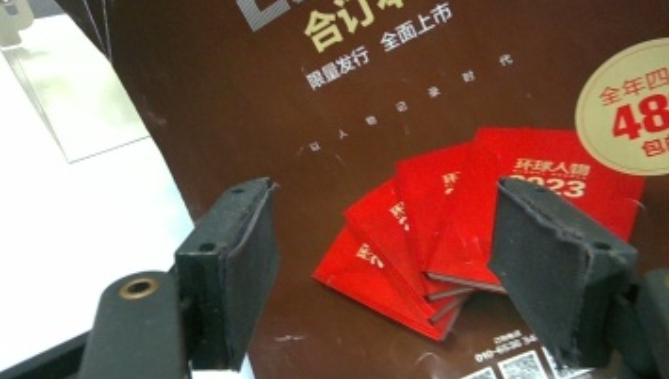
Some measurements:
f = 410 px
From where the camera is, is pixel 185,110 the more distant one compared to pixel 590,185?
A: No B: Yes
B: Yes

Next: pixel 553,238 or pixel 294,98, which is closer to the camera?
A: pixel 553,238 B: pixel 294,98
A: pixel 553,238

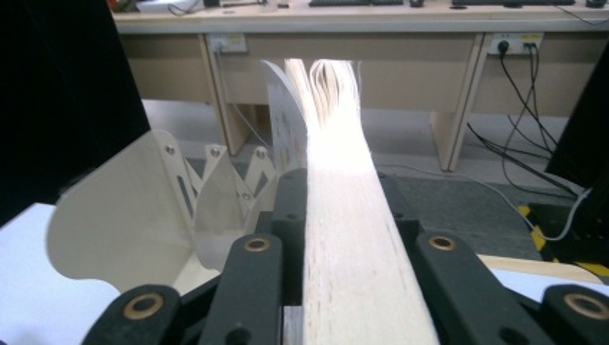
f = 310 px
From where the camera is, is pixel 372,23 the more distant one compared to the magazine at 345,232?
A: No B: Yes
B: Yes

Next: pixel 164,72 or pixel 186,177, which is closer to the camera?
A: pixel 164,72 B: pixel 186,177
B: pixel 186,177

